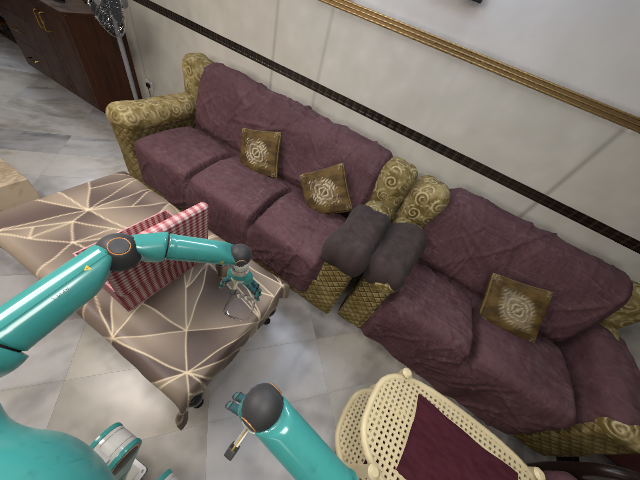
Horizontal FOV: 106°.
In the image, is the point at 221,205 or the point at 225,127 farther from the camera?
the point at 225,127

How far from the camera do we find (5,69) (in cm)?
251.3

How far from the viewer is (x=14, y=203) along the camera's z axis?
153.2cm

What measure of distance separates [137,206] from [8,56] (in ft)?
11.29

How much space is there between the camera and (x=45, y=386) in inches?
41.45

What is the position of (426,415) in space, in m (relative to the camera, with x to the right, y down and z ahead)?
(0.425, 0.700, 0.957)

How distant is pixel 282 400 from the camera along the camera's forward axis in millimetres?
434

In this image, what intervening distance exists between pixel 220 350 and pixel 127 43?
2.98 m

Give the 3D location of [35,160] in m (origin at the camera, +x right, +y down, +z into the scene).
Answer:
(-2.183, -0.610, 1.841)

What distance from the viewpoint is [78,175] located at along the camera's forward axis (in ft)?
6.08

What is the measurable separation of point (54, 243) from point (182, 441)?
1026 mm

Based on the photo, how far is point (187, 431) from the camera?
1.07 metres

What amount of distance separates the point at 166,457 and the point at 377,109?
205.6 cm

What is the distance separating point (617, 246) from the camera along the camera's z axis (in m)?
1.28

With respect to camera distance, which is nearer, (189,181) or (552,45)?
(552,45)

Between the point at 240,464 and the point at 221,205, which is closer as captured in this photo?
the point at 240,464

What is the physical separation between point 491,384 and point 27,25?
4.51 metres

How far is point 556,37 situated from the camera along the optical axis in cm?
100.6

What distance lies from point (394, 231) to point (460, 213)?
38.2cm

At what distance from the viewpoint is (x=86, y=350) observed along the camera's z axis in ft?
3.84

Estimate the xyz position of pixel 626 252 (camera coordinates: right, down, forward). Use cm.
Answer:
(162.6, 6.6, 127.3)

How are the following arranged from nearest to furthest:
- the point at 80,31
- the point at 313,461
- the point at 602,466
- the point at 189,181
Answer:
the point at 313,461 < the point at 602,466 < the point at 189,181 < the point at 80,31

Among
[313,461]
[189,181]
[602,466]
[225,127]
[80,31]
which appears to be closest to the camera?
[313,461]
